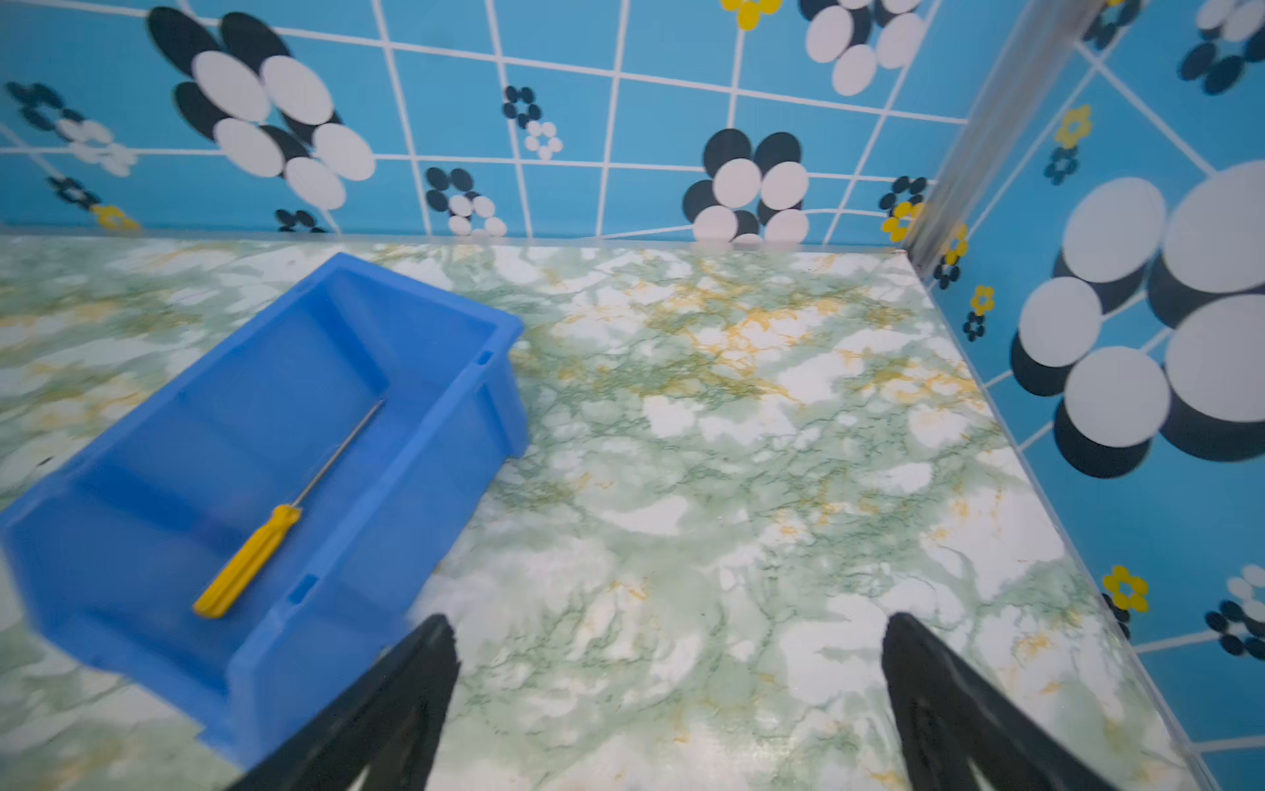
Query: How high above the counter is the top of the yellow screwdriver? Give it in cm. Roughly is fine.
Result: 2
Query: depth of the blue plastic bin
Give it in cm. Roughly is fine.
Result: 26
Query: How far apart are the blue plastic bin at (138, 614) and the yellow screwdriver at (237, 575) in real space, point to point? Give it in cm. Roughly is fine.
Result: 4
